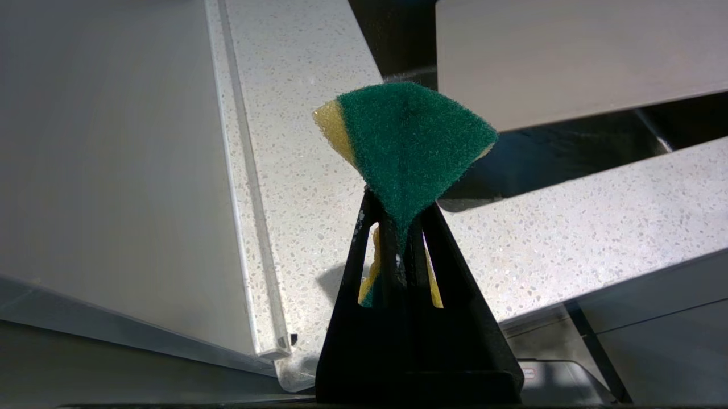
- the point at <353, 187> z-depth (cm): 35.5
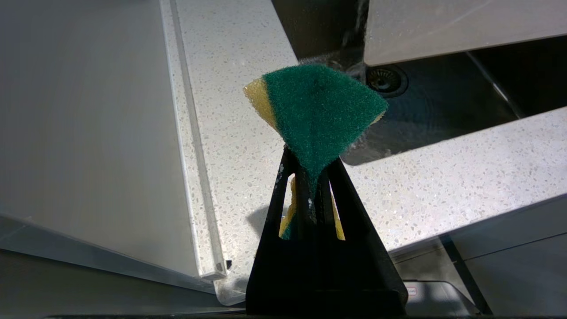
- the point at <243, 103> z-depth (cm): 38.1
